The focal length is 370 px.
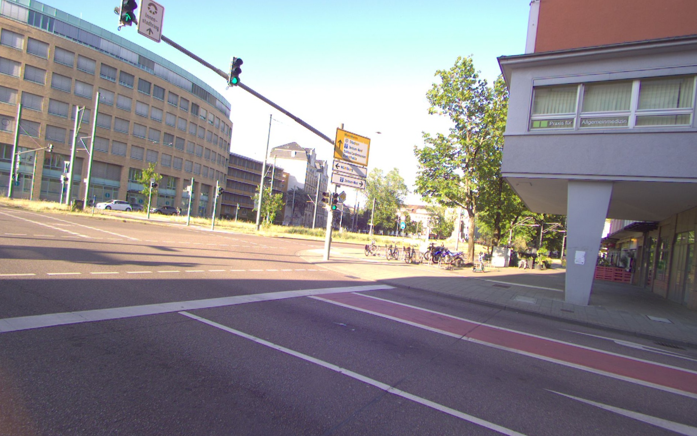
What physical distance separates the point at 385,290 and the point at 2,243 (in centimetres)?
1004

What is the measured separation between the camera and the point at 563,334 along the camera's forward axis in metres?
8.03

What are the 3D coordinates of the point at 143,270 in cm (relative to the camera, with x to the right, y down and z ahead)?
(-464, 115, 848)

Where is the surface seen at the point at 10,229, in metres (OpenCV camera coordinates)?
(-11.16, 0.36, 12.39)

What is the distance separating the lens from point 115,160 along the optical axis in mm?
59326

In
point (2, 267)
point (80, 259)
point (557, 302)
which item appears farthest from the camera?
point (557, 302)

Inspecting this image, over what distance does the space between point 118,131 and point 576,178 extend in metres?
65.4

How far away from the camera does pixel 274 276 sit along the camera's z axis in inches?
410

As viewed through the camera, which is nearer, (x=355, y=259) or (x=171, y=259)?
(x=171, y=259)

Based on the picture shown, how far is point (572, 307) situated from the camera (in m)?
11.7

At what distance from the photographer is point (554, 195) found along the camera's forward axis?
16522 mm

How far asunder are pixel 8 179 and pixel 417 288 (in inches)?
2426

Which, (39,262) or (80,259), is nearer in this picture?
(39,262)

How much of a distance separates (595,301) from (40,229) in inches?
802

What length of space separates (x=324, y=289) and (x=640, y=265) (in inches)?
1136

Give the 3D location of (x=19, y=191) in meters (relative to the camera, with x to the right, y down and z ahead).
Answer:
(-44.75, -3.47, 51.34)

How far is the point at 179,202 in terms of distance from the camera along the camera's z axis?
2788 inches

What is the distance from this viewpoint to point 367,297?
9.31m

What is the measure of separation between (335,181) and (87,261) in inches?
416

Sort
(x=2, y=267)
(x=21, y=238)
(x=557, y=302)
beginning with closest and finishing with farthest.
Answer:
(x=2, y=267), (x=21, y=238), (x=557, y=302)

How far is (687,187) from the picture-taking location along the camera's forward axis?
1180 cm

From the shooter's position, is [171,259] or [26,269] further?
[171,259]

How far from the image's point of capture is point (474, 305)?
10764mm
